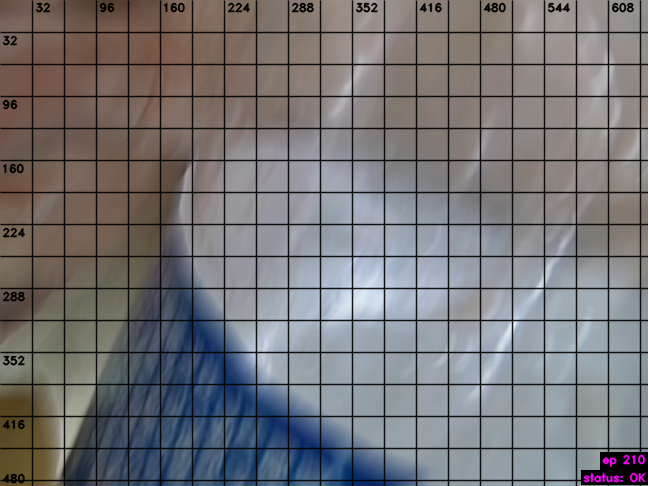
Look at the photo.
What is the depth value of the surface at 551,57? About 3.0 inches
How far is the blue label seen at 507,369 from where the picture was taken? About 1.9 inches
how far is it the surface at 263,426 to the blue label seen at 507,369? About 0.7 inches
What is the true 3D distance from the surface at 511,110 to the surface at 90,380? About 2.7 inches
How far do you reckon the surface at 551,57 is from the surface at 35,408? About 3.0 inches
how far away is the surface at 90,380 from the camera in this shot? About 4.2 inches
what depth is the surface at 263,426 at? About 2.0 inches
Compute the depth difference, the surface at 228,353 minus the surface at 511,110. About -1.0 inches
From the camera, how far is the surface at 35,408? About 3.7 inches
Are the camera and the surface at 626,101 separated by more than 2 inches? Yes
